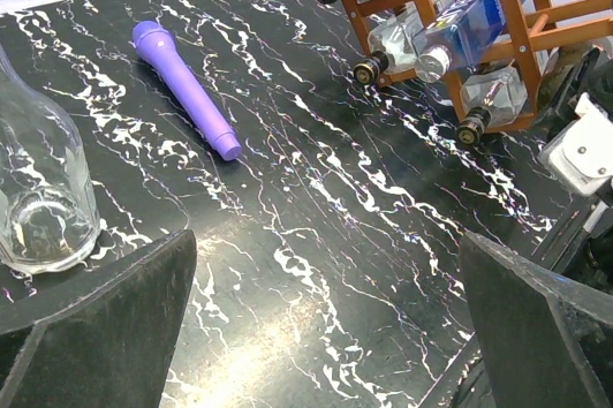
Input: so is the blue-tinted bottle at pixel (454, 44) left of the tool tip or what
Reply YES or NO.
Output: NO
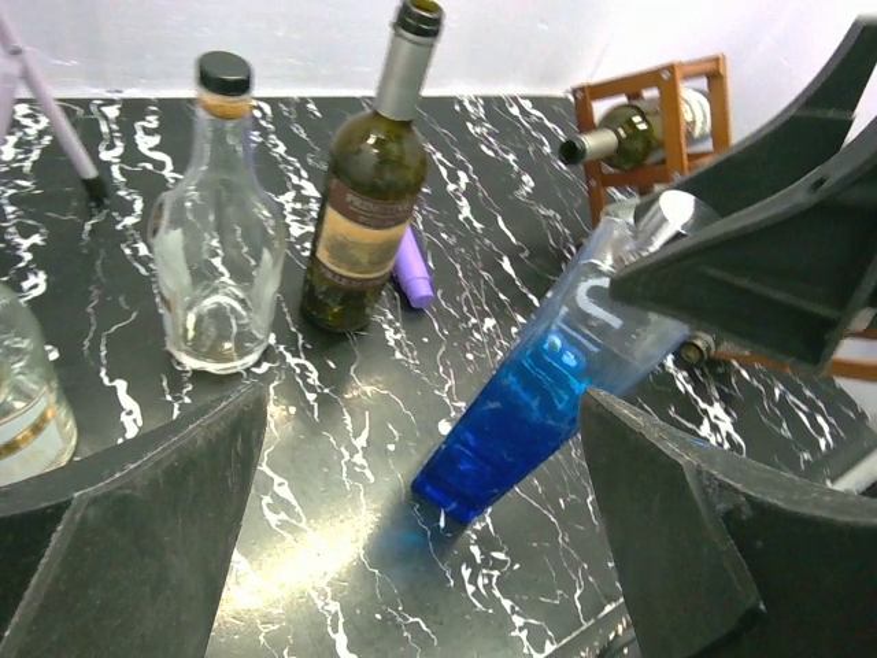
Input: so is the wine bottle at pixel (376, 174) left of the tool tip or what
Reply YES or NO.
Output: YES
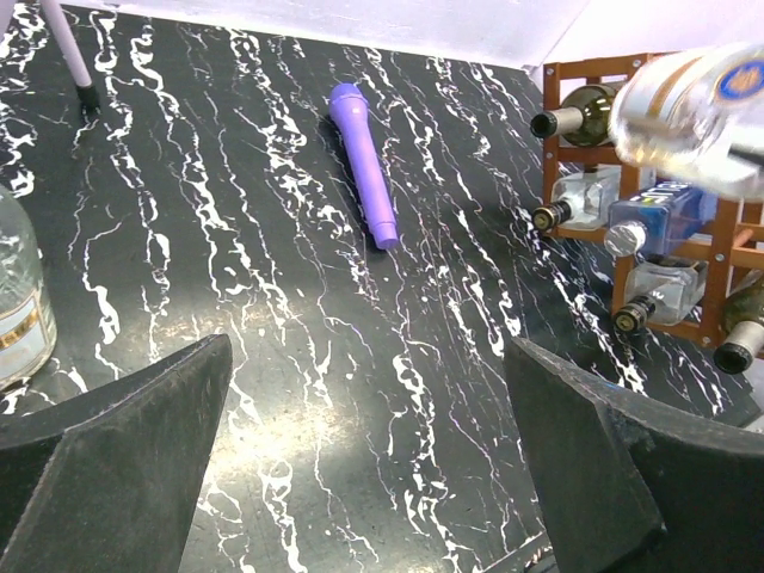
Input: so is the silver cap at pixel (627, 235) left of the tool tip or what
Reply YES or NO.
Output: NO
